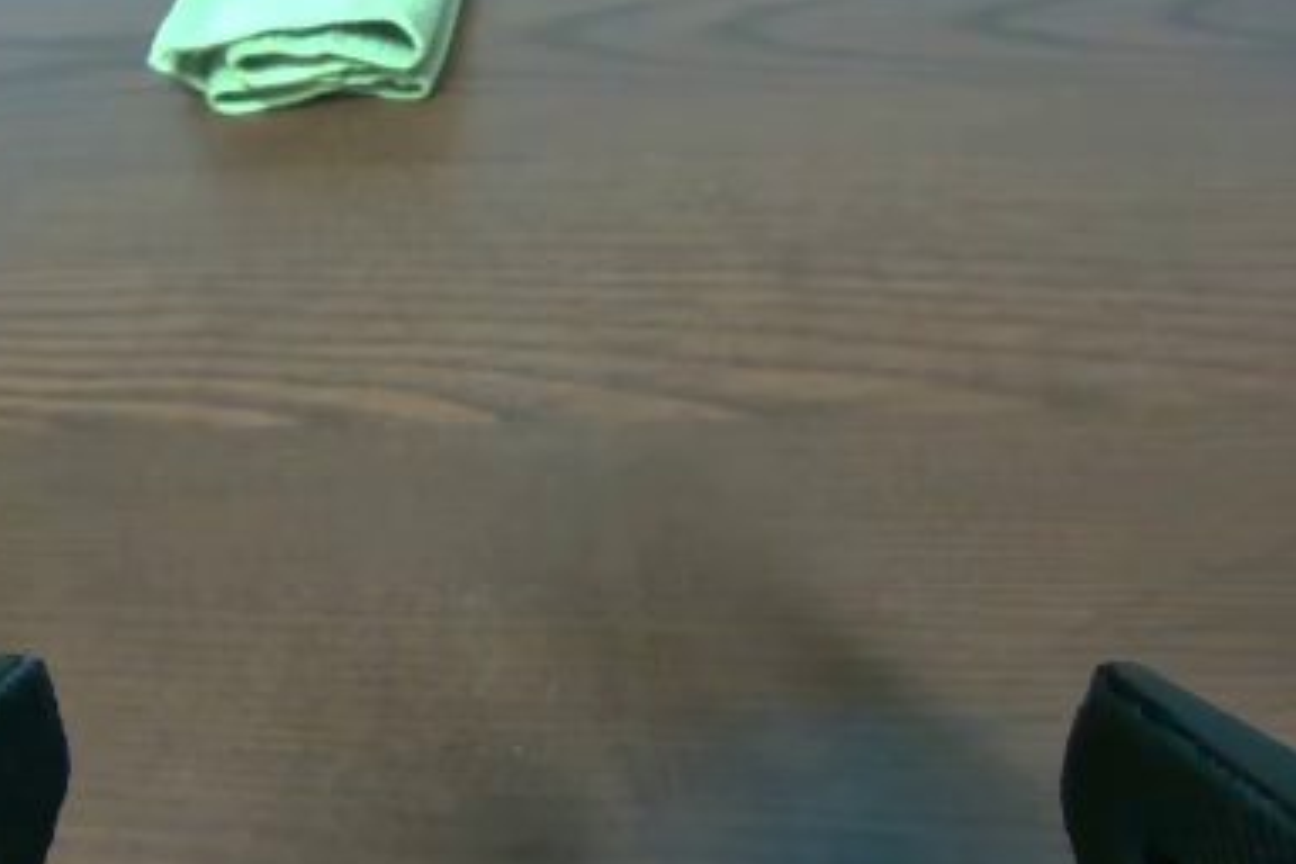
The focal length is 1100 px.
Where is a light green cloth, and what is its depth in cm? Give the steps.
Position in the image: (312, 18)
Edges: (160, 30), (456, 2)
Apparent size = sqrt((456 - 160)^2 + (30 - 2)^2) = 297 px
Actual size: about 12.9 cm
Distance from the camera = focal length * actual size / apparent size = 1100 * 12.9 / 297 = 47.8 cm
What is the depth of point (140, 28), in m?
0.557
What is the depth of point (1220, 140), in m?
0.418
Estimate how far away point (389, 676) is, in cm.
26.7
